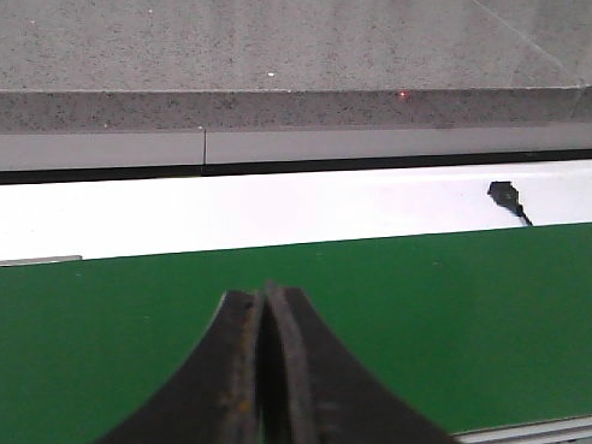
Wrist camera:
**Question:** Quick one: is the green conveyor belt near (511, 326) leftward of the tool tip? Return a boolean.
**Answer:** False

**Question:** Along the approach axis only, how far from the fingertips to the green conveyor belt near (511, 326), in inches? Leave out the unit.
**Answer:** 8.6

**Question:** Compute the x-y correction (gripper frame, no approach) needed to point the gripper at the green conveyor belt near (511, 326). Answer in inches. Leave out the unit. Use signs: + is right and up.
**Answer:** (6.3, -5.3)

